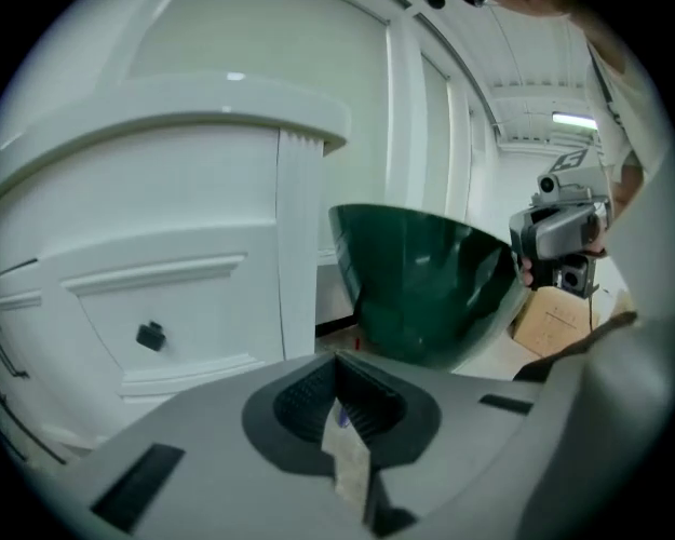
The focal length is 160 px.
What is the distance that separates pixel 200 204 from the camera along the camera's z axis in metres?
0.12

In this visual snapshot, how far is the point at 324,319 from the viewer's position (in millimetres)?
835

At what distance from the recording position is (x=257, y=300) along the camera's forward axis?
7.00 inches

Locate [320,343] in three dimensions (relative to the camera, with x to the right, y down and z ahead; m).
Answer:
(-0.090, 0.388, 0.808)

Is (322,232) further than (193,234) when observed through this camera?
Yes

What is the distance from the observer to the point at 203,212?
0.394ft

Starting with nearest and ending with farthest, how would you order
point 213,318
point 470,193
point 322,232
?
point 213,318 < point 322,232 < point 470,193

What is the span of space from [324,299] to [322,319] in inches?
4.36

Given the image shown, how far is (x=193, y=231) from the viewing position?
0.12 metres

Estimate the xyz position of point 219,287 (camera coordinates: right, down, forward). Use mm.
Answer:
(-124, 19, 150)

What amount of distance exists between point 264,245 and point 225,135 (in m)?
0.12

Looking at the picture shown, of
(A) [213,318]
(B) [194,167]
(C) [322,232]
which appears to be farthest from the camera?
(C) [322,232]

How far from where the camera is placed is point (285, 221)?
0.545ft

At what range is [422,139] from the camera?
35.13 inches

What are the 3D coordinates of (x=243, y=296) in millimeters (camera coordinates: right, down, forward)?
(-105, 30, 167)

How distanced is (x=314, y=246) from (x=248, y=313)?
0.11m

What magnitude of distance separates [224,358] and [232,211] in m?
0.18

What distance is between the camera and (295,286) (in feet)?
0.66

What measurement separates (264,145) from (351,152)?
0.91m

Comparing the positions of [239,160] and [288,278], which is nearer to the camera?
[239,160]

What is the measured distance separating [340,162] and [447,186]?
4.750 ft

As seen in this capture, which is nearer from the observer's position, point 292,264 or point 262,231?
point 262,231

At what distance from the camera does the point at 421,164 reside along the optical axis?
3.137 ft
